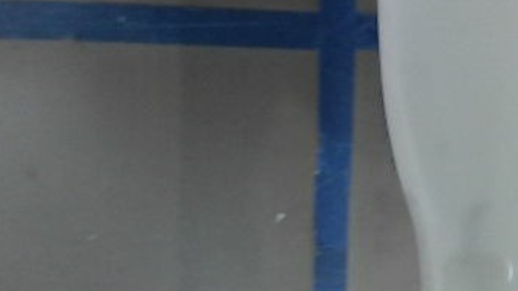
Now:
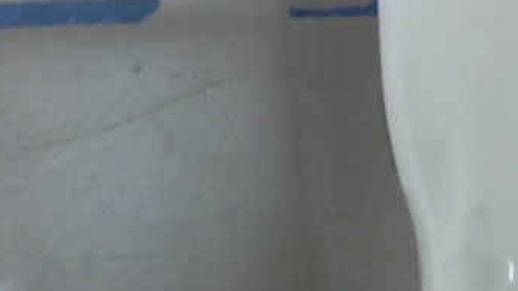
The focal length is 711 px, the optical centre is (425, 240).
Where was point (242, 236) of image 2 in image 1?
out of view
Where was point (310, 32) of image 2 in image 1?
out of view
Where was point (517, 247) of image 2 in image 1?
moved
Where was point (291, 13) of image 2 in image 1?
out of view
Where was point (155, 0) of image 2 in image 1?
out of view
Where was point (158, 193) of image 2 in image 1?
out of view
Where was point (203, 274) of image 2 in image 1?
out of view
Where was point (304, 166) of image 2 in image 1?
out of view
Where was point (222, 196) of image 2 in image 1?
out of view
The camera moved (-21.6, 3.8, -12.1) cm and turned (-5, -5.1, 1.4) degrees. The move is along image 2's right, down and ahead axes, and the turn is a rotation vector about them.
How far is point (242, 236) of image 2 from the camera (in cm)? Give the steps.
Same point in image 1: out of view, so can't triangulate
Depth by eye ≈ 32.0 cm
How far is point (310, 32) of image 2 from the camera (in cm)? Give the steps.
Same point in image 1: out of view, so can't triangulate
Depth by eye ≈ 29.6 cm
